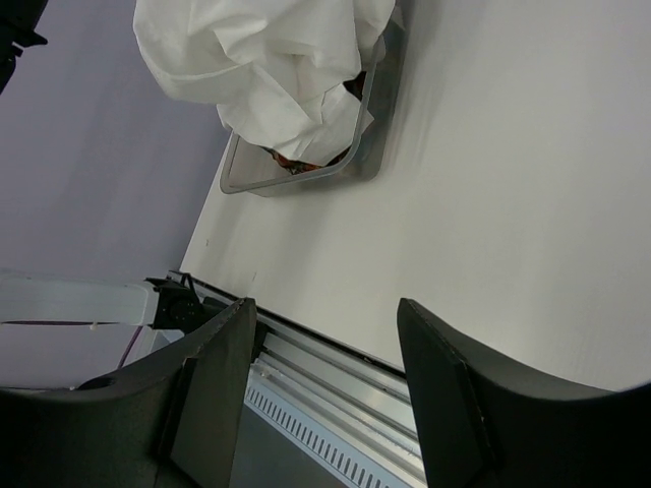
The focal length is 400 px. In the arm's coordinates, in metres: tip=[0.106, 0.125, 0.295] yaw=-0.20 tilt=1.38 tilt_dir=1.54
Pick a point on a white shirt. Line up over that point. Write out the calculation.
White shirt: at (275, 62)
Where the gripper would land: (550, 375)
Gap right in the image ≈ -0.181 m
Gap up in the image ≈ 0.374 m
Image right, in the arm's axes = (cos(yaw), sin(yaw)) = (cos(-0.20), sin(-0.20)) = (0.980, -0.199)
Image up, in the arm's axes = (-sin(yaw), cos(yaw)) = (0.199, 0.980)
Move = gap right × image right + gap up × image up = -0.181 × (0.980, -0.199) + 0.374 × (0.199, 0.980) = (-0.103, 0.403) m
Goal = tip + move = (0.106, 0.125) + (-0.103, 0.403) = (0.003, 0.528) m
Length of the move = √((-0.103)² + 0.403²) = 0.416 m
Lined up before moving (within 0.02 m)? 0.416 ≥ 0.02, so no
